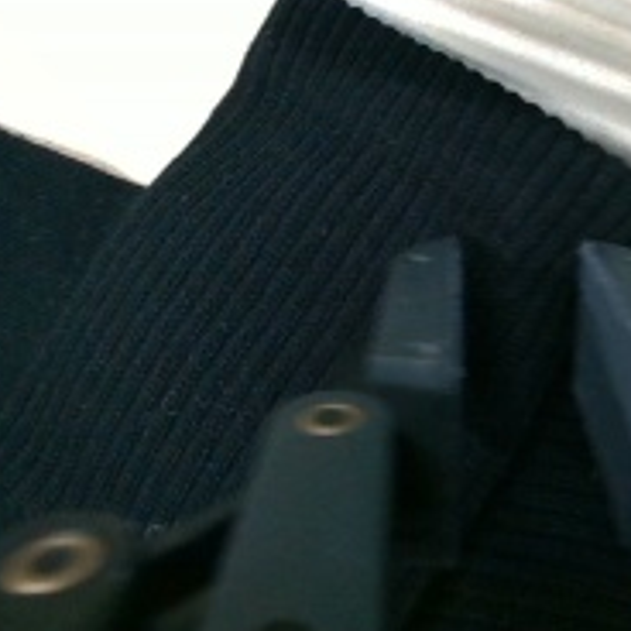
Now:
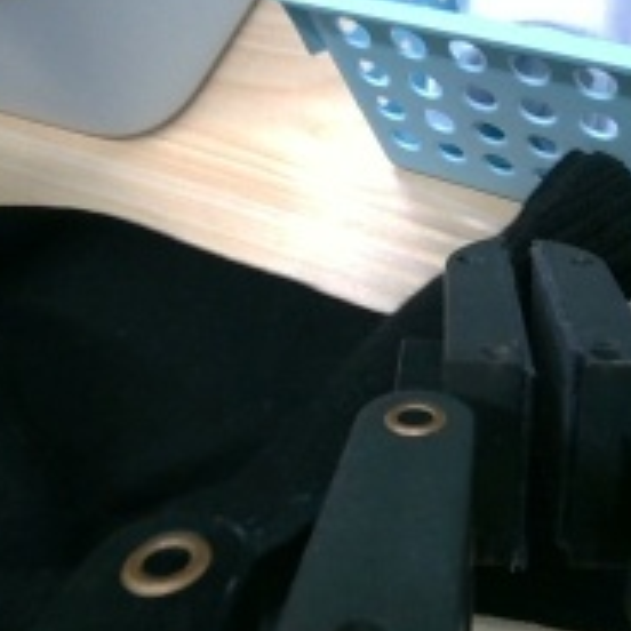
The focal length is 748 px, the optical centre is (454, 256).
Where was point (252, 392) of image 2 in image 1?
[126, 242]
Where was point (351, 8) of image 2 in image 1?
out of view
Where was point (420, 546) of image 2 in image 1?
on the gripper
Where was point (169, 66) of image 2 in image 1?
out of view
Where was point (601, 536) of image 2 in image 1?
on the gripper
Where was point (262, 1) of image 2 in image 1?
out of view
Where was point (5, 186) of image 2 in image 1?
out of view
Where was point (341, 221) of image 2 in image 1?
out of view
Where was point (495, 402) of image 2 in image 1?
on the gripper
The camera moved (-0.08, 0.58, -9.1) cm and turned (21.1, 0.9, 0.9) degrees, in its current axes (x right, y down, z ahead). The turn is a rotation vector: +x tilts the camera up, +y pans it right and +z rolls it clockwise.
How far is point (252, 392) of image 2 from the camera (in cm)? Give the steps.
Match in image 1: (126, 242)
Lens distortion: small
Corrected for the turn = (126, 242) rotated by (-21.1, -0.9, -0.9) degrees = (92, 536)
Shift in x = 92 − 252 = -160 px
Pixels from centre = 92 − 454 = -362 px
Depth = (focal length × move right − pixels from centre × move ahead) / shift = (748 × (-0.08) − (-362) × (-9.1)) / (-160) = (-59.84 − 3294.2) / (-160) = -3354.04 / (-160) = 21.0 cm
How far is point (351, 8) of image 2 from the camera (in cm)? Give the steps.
Match in image 1: out of view, so can't triangulate
Depth ≈ 16.2 cm
